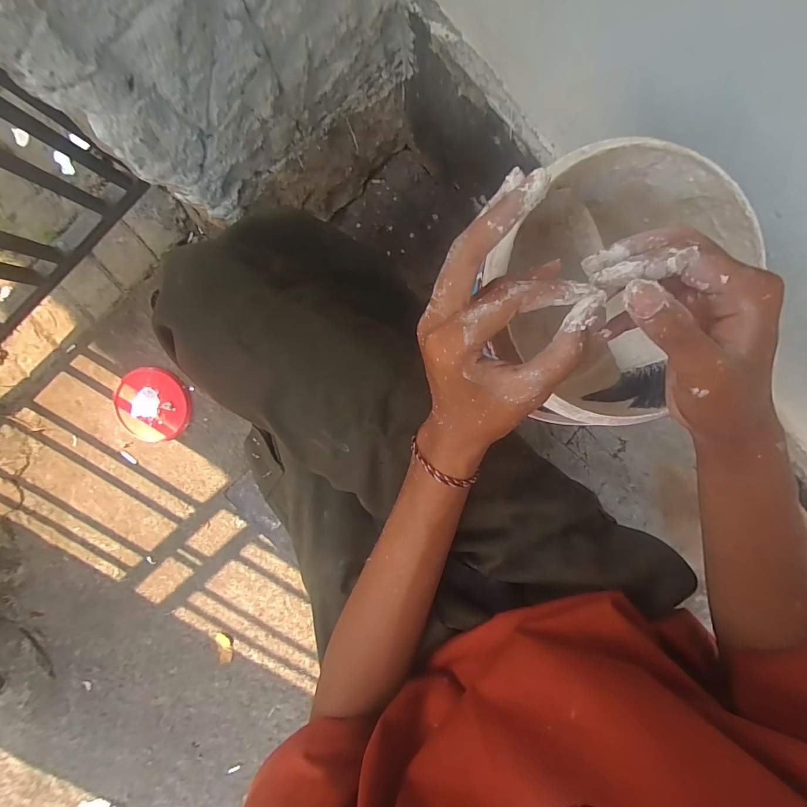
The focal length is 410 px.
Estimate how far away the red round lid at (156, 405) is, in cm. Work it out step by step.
Opposite edges: (113, 405), (191, 405)
True size ≈ 19.6 cm
Size in pixels = 191 - 113 = 78 px
Distance = focal length × true size / size in pixels = 410 × 19.6 / 78 = 103.0 cm
